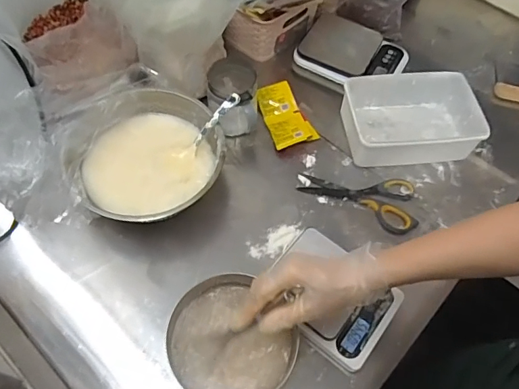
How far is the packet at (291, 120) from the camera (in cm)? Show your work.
Endpoints: (272, 83), (298, 143)
Physical span ~ 11.8 cm
Span in the image = sqrt((298 - 272)**2 + (143 - 83)**2) = 65 px
Focal length ~ 450 px
Distance from the camera = focal length * physical span / span in the image = 450 * 11.8 / 65 = 81.7 cm
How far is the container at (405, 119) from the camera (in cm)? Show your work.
Endpoints: (342, 124), (483, 113)
Physical span ~ 24.6 cm
Span in the image = sqrt((483 - 342)**2 + (124 - 113)**2) = 141 px
Distance from the camera = focal length * physical span / span in the image = 450 * 24.6 / 141 = 78.5 cm
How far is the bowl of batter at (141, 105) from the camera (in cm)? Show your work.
Endpoints: (183, 95), (130, 222)
Physical span ~ 21.8 cm
Span in the image = sqrt((183 - 130)**2 + (222 - 95)**2) = 138 px
Distance from the camera = focal length * physical span / span in the image = 450 * 21.8 / 138 = 71.1 cm
